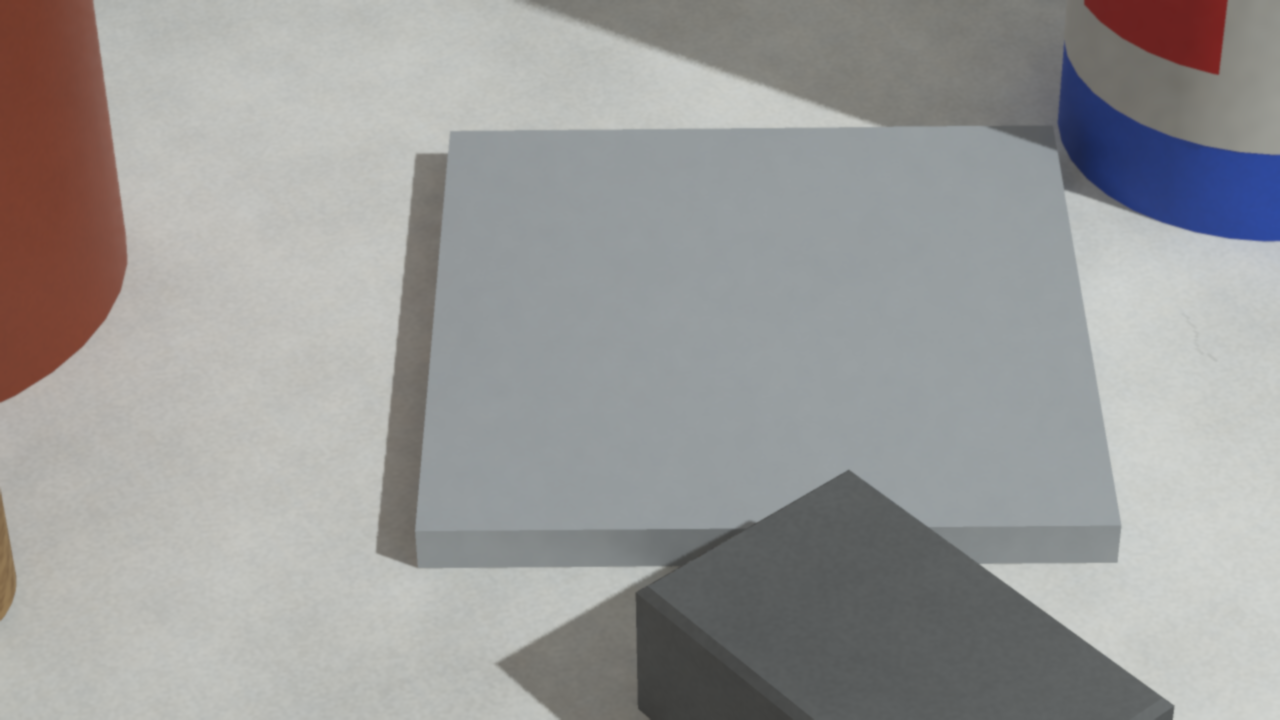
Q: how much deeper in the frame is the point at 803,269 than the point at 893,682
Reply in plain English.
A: Seen from the camera, the point at 803,269 lies further off than the point at 893,682 by about 84 millimeters.
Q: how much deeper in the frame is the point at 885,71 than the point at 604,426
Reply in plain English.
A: Seen from the camera, the point at 885,71 lies further off than the point at 604,426 by about 75 millimeters.
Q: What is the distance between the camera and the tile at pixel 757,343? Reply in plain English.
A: Seen from the camera, the tile at pixel 757,343 lies at a depth of 428 millimeters.
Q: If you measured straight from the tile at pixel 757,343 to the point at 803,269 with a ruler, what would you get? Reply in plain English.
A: Measured in 3D, the distance from the tile at pixel 757,343 to the point at 803,269 is 18 millimeters.
